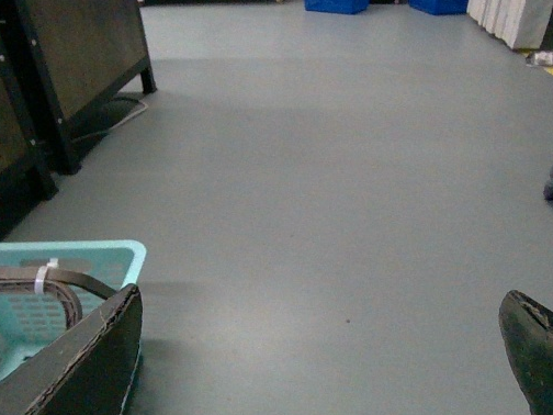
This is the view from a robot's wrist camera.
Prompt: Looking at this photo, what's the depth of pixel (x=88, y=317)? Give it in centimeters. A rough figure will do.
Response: 9 cm

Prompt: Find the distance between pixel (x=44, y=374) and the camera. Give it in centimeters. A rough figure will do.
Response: 7 cm

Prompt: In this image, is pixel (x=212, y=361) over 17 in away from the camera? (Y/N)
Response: Y

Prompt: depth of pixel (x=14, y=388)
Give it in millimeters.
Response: 68 mm

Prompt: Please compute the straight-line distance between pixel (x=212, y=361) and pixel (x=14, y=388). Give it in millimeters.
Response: 659 mm

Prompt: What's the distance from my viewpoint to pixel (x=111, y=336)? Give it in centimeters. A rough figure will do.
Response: 8 cm

